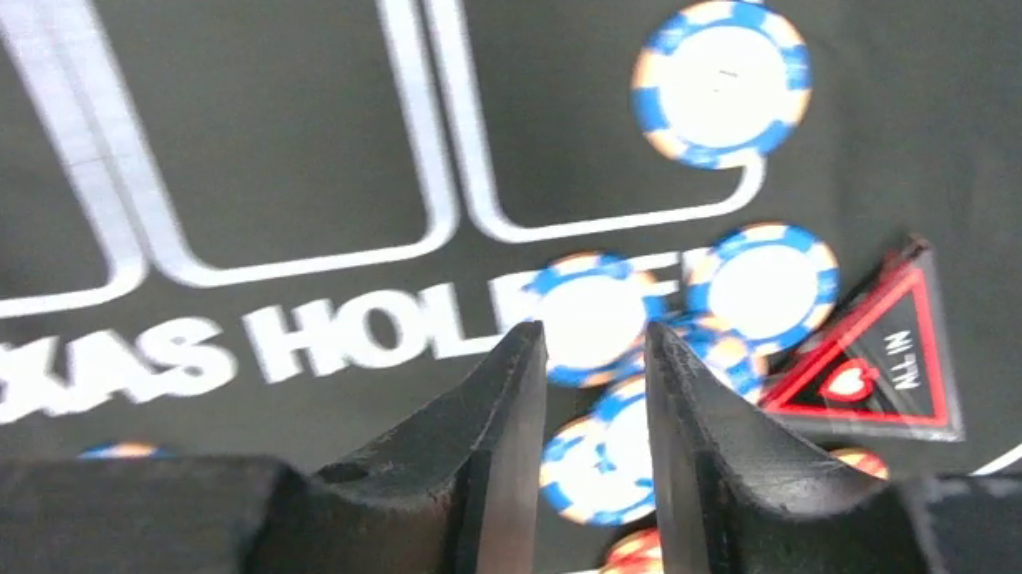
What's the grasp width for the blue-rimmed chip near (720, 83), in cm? Looks like 4.2 centimeters.
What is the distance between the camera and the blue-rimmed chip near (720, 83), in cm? The blue-rimmed chip near (720, 83) sits about 16.8 centimeters away.
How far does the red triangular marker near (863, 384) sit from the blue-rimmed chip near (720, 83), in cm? I get 9.8 centimeters.
